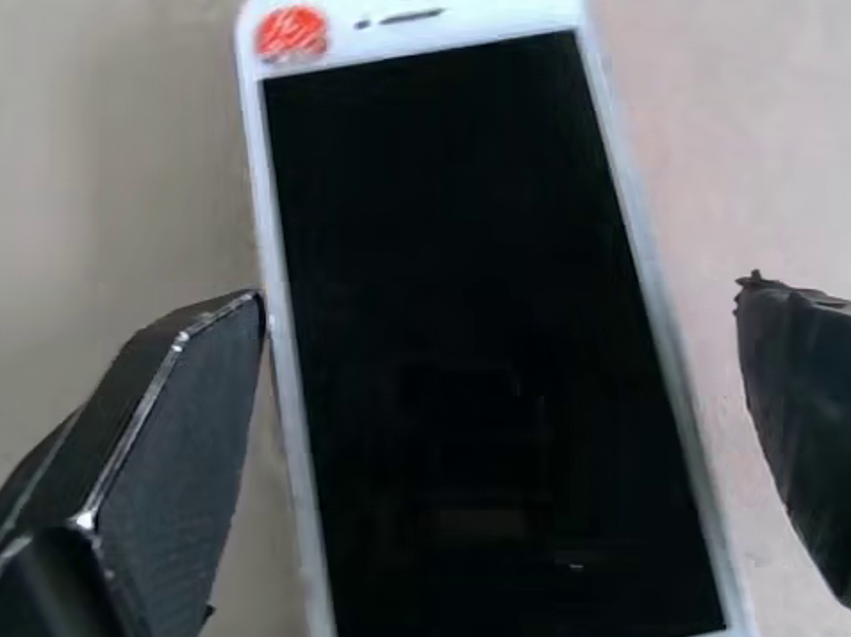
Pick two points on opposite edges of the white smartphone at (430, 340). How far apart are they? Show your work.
Real size ≈ 5.7 cm
Endpoints: (275, 362), (667, 309)
Apparent size = sqrt((667 - 275)^2 + (362 - 309)^2) = 396 px
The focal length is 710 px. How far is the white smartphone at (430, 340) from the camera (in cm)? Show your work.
Depth = focal length * real size / apparent size = 710 * 5.7 / 396 = 10.2 cm
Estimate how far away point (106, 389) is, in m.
0.069
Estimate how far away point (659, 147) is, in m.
0.127
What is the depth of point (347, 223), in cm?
10.4
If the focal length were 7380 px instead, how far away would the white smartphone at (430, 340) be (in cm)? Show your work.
Depth = focal length * real size / apparent size = 7380 * 5.7 / 396 = 106.2 cm
